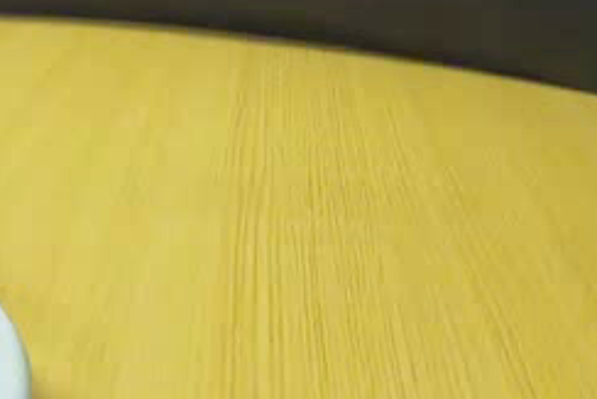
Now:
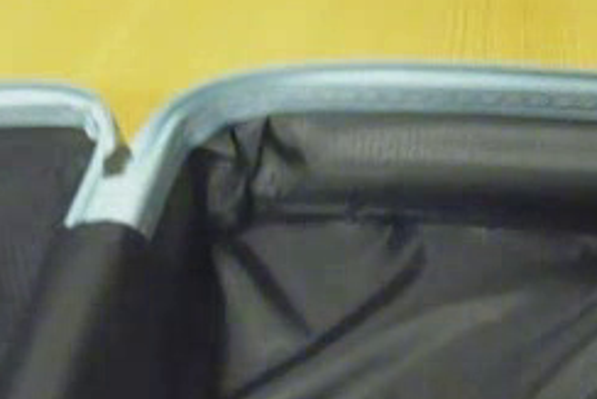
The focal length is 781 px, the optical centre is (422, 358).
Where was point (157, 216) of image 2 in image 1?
out of view
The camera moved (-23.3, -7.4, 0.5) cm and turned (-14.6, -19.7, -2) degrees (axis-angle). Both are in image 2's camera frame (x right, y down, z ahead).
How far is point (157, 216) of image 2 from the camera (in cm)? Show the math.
Match in image 1: out of view, so can't triangulate
Depth by eye ≈ 22.1 cm
